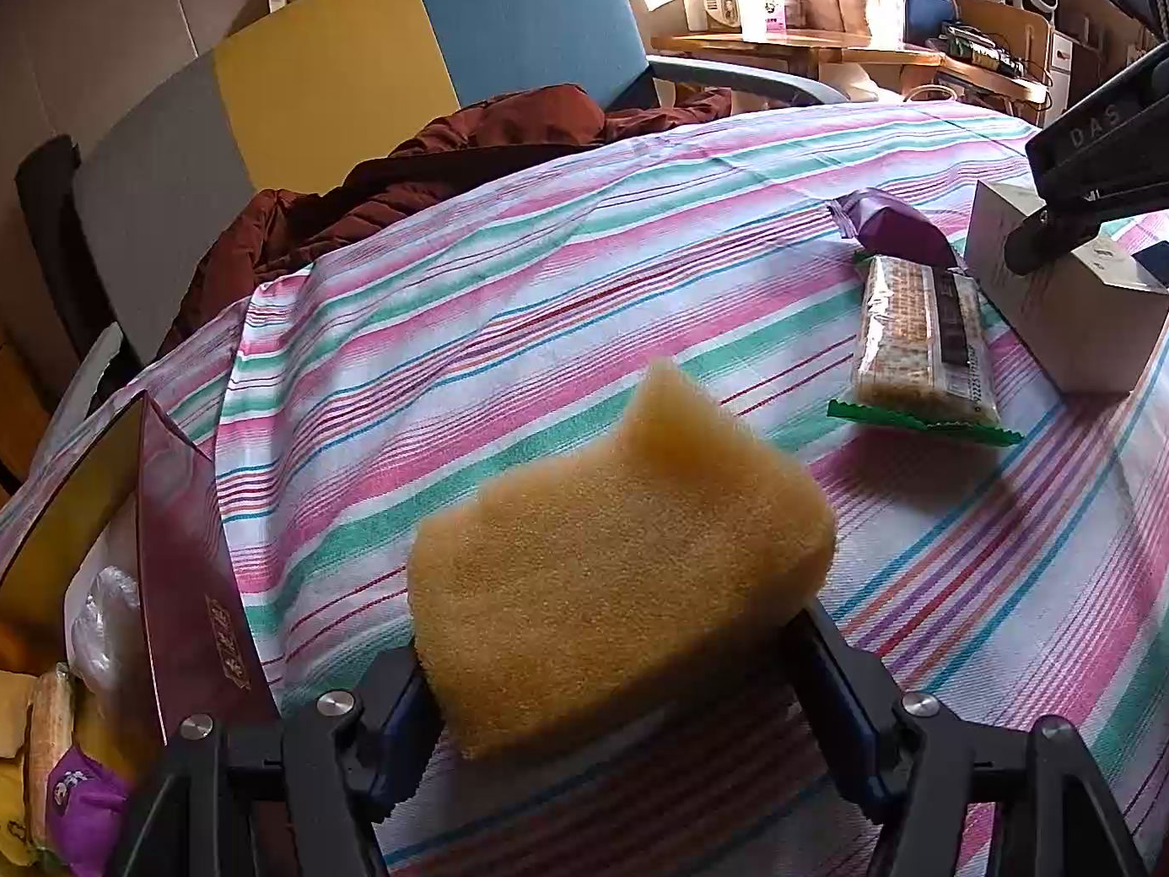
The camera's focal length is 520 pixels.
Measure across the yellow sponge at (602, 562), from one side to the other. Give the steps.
True size ≈ 5.3 cm
Edge pixels: (534, 462), (689, 690)
Size in pixels = √((689 − 534)² + (690 − 462)²) = 276 px
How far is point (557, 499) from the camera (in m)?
0.097
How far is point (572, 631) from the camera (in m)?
0.082
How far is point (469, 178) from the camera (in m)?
0.417
